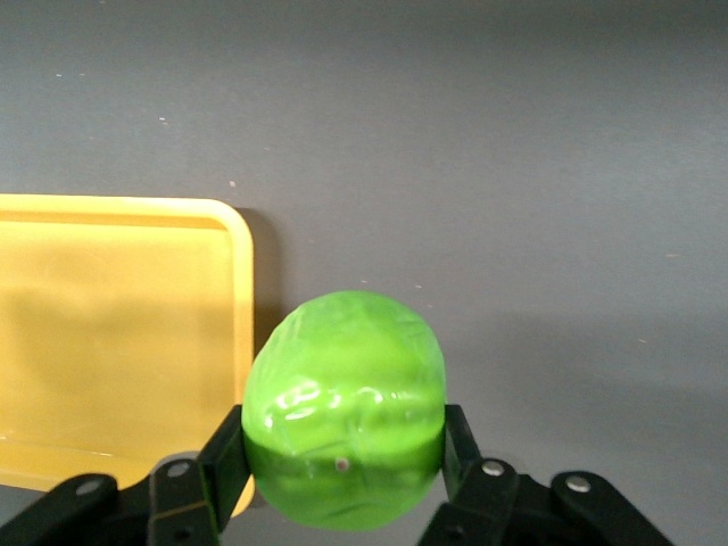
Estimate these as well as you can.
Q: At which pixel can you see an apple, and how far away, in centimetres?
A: (345,399), 13.5 cm
